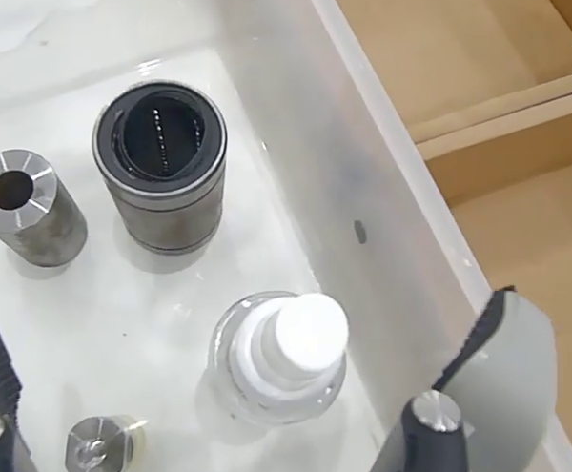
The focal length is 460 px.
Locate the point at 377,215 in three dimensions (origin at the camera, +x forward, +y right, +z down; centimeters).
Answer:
(17.6, 3.2, -0.7)

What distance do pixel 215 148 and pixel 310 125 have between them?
5.1 centimetres

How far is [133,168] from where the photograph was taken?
0.171 m

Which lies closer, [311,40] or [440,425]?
[440,425]

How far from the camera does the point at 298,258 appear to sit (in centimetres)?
24.1

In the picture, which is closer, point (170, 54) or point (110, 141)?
point (110, 141)

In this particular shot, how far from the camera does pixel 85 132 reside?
0.249 metres

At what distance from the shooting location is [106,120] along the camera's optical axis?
0.176 meters

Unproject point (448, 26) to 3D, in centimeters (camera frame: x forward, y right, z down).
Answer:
(30.3, 9.8, -12.8)

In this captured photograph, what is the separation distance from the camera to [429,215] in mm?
149

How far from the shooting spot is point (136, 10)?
237mm

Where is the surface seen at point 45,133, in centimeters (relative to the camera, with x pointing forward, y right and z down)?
(24.5, -13.5, -5.7)

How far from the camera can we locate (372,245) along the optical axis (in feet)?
0.614

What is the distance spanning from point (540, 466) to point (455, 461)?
0.078m

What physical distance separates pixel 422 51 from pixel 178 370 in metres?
0.235

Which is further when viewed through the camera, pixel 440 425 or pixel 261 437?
pixel 261 437

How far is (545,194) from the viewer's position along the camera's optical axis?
271 millimetres

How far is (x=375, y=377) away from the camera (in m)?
0.219

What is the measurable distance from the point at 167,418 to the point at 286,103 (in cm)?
16.0

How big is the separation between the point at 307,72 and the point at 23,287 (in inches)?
6.67

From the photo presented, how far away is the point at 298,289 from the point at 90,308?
106 millimetres

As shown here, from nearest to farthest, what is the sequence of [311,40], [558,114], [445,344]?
[445,344] < [311,40] < [558,114]

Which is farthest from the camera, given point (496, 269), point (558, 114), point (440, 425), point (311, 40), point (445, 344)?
point (496, 269)
